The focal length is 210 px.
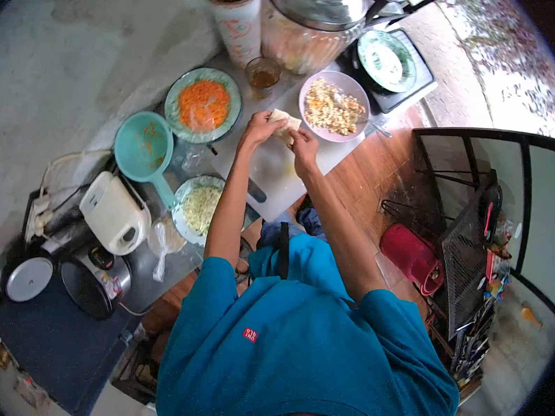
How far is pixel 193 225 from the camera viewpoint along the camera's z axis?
23.62 inches

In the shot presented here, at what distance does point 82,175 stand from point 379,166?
5.419ft

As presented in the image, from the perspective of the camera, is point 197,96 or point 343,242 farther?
point 197,96

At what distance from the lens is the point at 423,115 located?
1.34m

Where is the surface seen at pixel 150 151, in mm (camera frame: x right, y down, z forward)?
(-371, -171, 530)

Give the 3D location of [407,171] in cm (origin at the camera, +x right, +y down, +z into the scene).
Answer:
(101.3, -28.0, 141.5)

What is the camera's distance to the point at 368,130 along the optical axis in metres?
0.57

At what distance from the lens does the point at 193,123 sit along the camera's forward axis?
51.7 centimetres

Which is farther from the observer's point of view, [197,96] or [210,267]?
[197,96]

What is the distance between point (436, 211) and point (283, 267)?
169.8 cm

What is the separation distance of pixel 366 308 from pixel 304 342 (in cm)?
12.7

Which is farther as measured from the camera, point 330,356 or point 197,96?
point 197,96

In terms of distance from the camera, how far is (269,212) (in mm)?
627

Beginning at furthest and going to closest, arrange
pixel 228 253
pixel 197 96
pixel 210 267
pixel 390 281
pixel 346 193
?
pixel 390 281, pixel 346 193, pixel 197 96, pixel 228 253, pixel 210 267

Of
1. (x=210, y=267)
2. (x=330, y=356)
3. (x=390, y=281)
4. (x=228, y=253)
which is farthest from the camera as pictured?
(x=390, y=281)

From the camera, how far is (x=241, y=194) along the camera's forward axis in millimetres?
413

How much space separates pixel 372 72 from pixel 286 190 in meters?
0.44

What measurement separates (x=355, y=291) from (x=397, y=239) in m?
1.25

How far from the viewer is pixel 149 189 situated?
24.29 inches

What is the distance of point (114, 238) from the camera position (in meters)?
0.51

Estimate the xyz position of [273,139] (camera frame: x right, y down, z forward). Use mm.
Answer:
(-8, -180, 539)

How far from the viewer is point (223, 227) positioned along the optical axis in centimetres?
38.2

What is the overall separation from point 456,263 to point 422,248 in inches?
13.58
